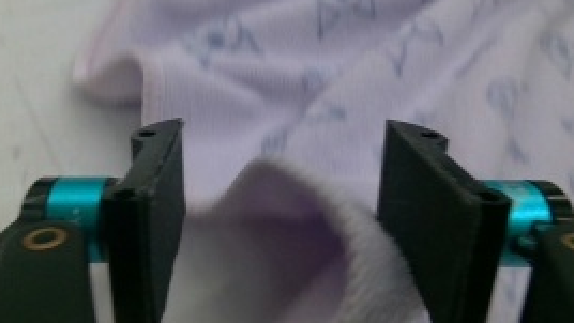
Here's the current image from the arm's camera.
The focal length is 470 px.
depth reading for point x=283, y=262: 0.110 meters
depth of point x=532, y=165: 0.178 meters
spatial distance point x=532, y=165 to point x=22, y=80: 0.179 meters
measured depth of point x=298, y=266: 0.111 meters
